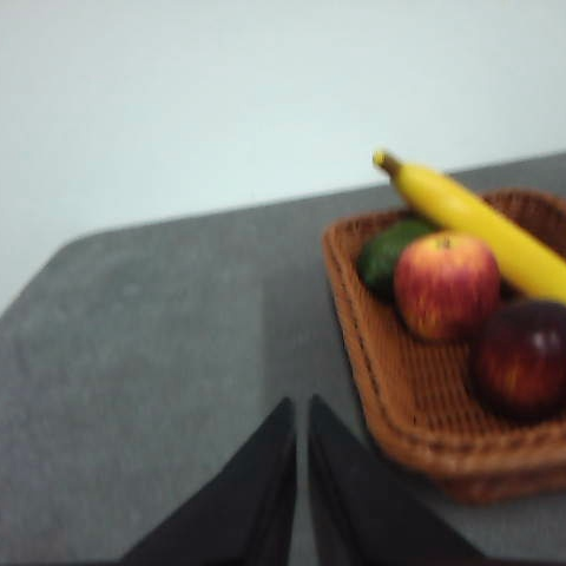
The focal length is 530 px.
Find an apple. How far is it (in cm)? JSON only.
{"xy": [447, 277], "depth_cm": 33.2}
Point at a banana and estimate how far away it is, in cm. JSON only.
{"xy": [531, 265], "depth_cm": 36.6}
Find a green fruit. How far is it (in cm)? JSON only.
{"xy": [376, 264], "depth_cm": 40.0}
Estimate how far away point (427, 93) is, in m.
0.696
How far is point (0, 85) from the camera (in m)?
0.651
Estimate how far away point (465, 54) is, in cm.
67.8
